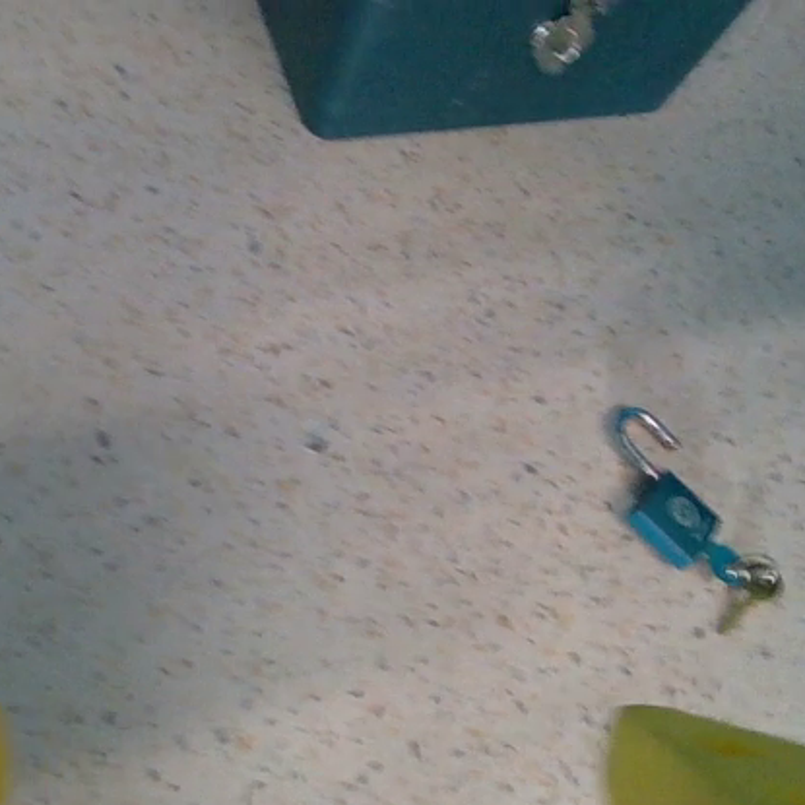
Prompt: Tell the distance of the fingers tips to the small teal padlock at (670, 515).
[A] 0.040 m
[B] 0.067 m
[C] 0.192 m
[D] 0.114 m
Response: C

